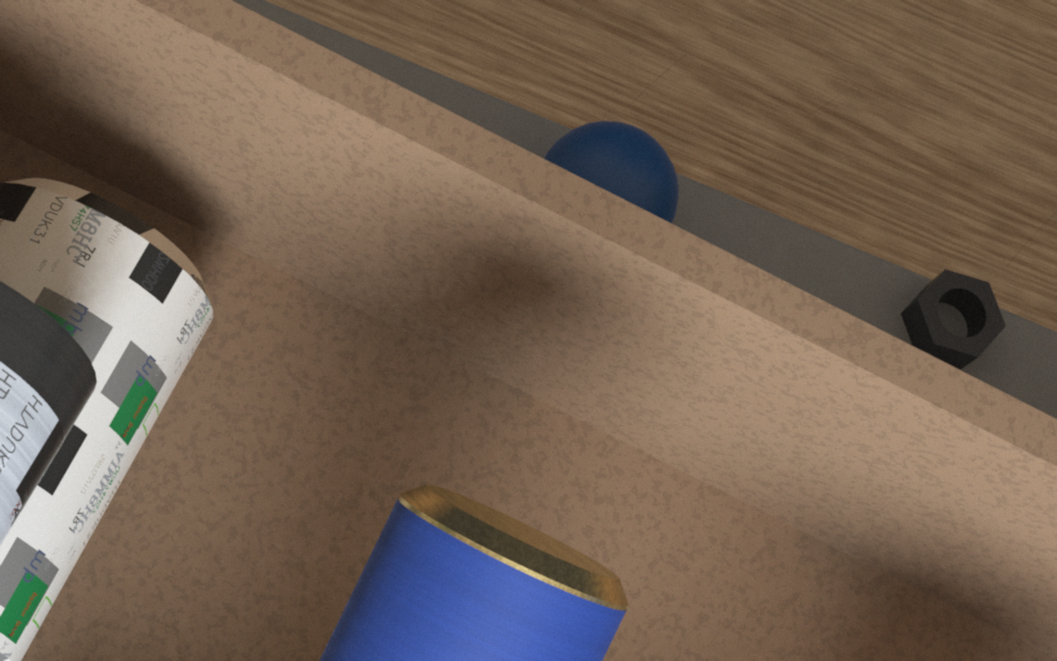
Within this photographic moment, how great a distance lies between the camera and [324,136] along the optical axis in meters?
0.44

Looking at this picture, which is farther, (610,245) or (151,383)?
(151,383)

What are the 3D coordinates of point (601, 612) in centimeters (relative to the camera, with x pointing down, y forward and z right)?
(5.6, 36.0, 1.5)

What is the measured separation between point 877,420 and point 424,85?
0.19 meters

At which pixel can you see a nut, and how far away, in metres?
[970, 306], 0.568 metres

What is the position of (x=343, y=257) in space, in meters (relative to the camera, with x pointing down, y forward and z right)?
(-0.020, 0.501, -0.051)

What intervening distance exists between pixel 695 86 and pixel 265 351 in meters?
1.00

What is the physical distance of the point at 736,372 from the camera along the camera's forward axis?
458 millimetres

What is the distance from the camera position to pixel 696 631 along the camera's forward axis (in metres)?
0.52

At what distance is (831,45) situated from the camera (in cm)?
151.7

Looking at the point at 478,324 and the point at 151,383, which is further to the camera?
the point at 478,324

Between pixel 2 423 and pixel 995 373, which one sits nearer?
pixel 2 423

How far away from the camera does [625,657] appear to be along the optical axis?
0.51 metres

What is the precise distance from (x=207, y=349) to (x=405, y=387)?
0.06 m

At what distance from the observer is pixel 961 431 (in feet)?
1.42

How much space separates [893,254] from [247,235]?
1022 millimetres

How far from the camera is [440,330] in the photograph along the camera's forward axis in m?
0.52

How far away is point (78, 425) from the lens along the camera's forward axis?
1.446 feet
